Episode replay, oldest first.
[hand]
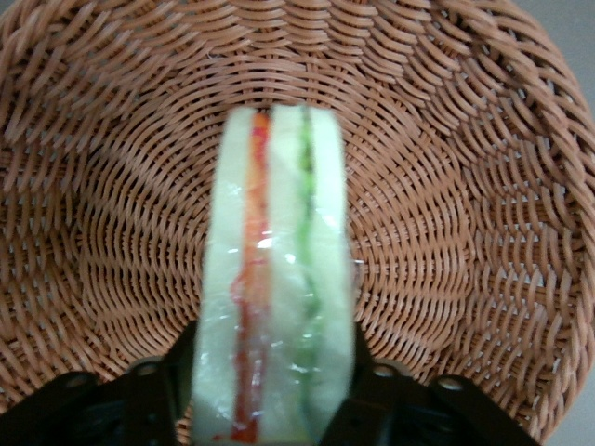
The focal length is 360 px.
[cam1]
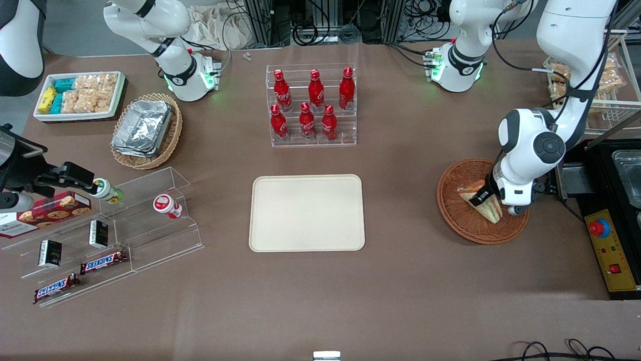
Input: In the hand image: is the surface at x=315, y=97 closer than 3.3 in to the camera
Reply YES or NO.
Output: NO
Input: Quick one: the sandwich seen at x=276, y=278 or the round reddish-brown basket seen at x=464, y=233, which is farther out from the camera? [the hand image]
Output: round reddish-brown basket
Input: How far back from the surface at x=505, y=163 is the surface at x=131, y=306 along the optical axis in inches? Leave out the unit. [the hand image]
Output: 1.6
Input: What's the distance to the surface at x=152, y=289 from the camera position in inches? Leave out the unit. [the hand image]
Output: 7.8
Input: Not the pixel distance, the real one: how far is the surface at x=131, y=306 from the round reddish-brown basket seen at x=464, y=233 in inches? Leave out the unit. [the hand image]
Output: 7.3
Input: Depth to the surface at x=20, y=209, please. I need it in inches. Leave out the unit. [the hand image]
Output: 6.6
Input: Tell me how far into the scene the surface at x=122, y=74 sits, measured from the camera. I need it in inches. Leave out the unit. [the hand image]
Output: 6.3
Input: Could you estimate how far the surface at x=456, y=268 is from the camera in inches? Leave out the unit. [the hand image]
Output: 7.5
